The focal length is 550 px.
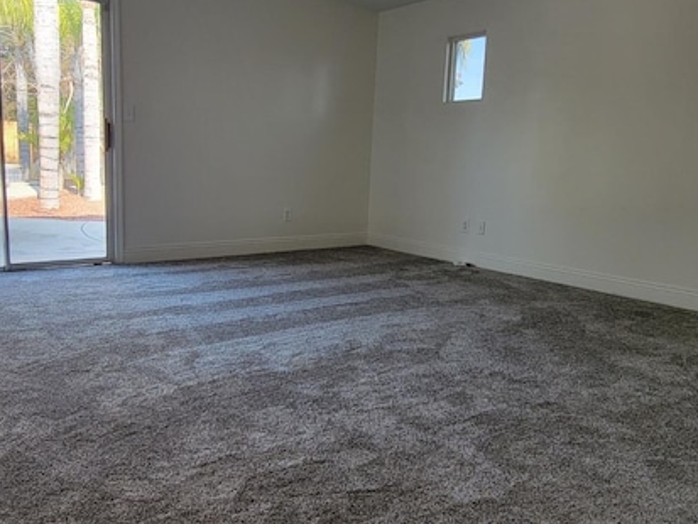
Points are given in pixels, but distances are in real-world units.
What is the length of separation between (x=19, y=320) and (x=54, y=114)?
224 centimetres

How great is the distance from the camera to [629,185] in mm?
4531

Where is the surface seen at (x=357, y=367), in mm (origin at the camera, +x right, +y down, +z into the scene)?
(37, 527, 2730)

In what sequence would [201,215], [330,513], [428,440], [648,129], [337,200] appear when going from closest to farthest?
1. [330,513]
2. [428,440]
3. [648,129]
4. [201,215]
5. [337,200]

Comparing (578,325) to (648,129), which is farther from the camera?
(648,129)

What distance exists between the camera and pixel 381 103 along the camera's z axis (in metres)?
6.49

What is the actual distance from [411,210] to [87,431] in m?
4.78

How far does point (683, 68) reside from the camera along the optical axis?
4171 mm

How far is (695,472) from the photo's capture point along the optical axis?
1.95 meters

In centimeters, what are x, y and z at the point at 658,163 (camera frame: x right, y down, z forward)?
(237, -76, 436)

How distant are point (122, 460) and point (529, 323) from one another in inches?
107

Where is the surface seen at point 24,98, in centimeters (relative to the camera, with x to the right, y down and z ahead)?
(-266, -134, 433)

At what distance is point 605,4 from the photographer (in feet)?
14.9

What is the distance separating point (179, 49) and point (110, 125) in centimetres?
99

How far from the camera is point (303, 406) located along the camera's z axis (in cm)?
227

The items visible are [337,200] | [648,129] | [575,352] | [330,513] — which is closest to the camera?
[330,513]

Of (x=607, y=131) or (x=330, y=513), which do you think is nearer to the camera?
(x=330, y=513)

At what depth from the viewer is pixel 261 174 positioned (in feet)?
18.9

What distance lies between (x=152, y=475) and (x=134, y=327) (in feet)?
5.36

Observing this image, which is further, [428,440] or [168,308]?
[168,308]

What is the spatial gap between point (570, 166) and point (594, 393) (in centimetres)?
282

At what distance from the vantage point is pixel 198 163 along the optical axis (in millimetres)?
5266

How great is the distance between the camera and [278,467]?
1.79 meters
